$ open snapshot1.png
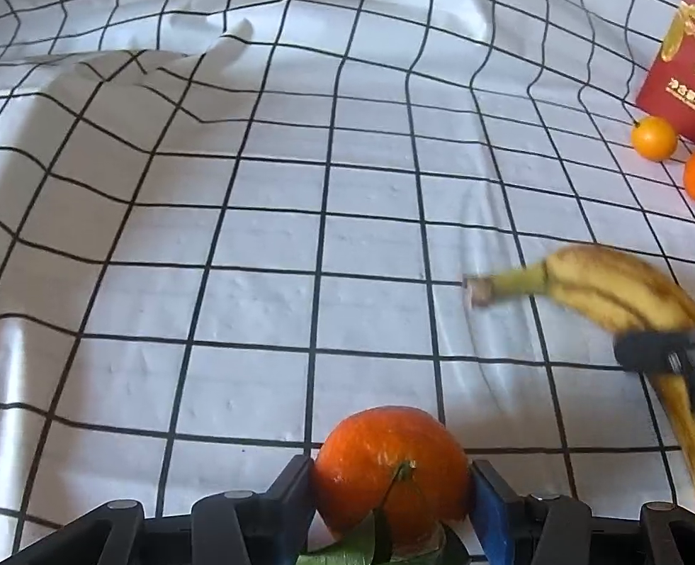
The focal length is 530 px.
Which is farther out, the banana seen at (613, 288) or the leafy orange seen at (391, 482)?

the banana

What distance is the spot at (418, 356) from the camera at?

about 201 mm

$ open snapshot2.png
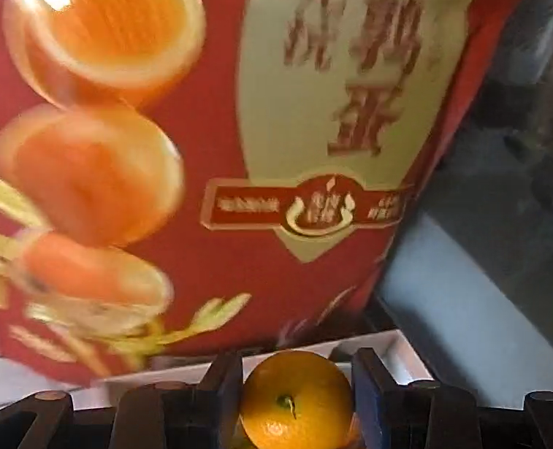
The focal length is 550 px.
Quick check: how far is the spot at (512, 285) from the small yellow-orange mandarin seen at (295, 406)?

about 240 mm

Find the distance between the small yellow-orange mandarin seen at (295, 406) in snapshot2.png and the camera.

about 126 mm

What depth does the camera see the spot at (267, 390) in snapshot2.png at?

about 129 mm

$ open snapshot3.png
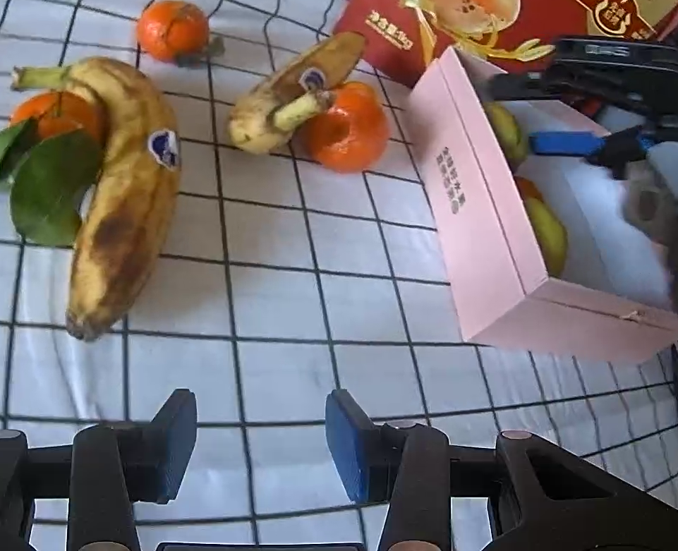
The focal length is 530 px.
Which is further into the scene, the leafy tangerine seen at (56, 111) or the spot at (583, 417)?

the spot at (583, 417)

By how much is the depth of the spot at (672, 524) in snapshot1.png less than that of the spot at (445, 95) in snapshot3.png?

269 mm

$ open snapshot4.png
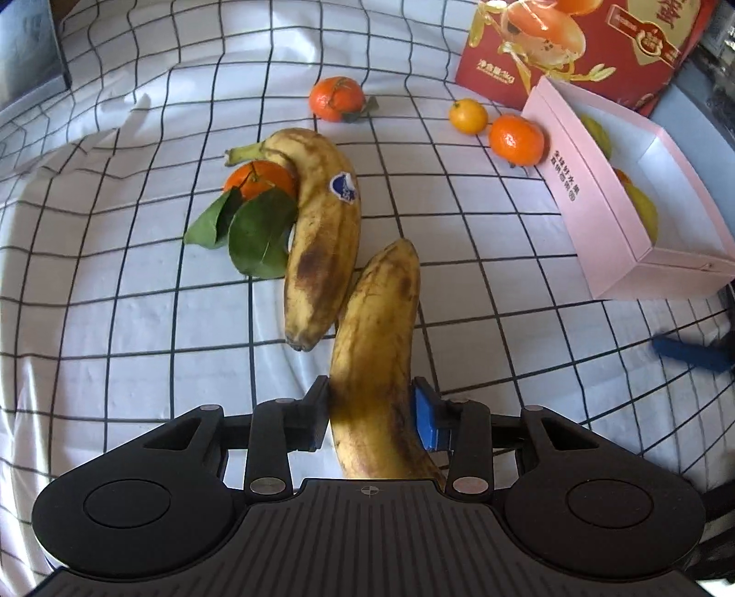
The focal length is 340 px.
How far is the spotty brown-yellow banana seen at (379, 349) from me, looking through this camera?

about 138 mm

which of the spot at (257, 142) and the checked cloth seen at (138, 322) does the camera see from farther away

the spot at (257, 142)

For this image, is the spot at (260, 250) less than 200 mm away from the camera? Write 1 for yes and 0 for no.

1

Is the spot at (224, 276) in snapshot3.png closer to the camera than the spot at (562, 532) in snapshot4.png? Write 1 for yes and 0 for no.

0

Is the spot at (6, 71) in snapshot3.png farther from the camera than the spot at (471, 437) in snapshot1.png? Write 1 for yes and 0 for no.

1

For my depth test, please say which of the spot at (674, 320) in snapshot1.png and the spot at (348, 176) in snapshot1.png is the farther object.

the spot at (348, 176) in snapshot1.png

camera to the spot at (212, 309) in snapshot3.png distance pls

about 228 mm

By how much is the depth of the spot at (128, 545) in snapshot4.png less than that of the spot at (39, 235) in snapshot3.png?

158 mm

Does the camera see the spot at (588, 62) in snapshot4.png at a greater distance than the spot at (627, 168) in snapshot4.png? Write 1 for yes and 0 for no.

0

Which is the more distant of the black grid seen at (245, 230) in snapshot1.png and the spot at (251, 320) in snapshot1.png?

the black grid seen at (245, 230) in snapshot1.png

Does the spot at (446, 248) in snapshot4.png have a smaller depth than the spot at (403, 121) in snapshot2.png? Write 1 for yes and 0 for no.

1

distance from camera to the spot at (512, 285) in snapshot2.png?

about 319 mm

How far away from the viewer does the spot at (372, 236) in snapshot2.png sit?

about 297 mm

